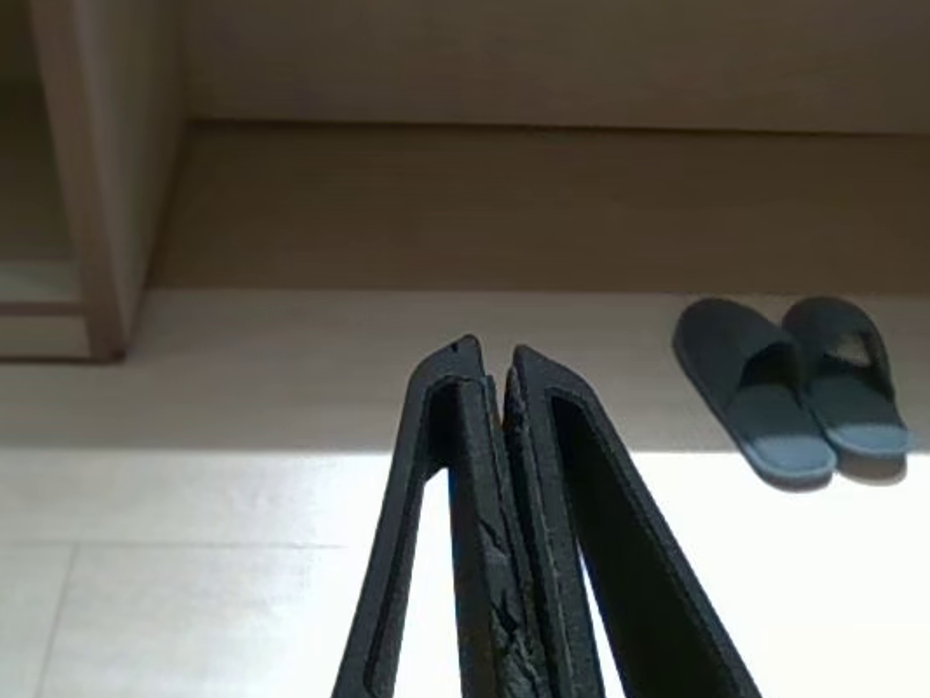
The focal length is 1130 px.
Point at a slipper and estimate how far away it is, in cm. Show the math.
Pixel: (742, 358)
Edge pixels: (719, 421), (805, 360)
Size in the image = √((805 - 719)² + (421 - 360)²) = 105 px
True size ≈ 11.1 cm
Distance from the camera = focal length · true size / size in the image = 1130 · 11.1 / 105 = 119.5 cm
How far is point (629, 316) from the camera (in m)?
1.26
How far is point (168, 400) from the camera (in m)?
1.13
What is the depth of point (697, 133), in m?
1.57
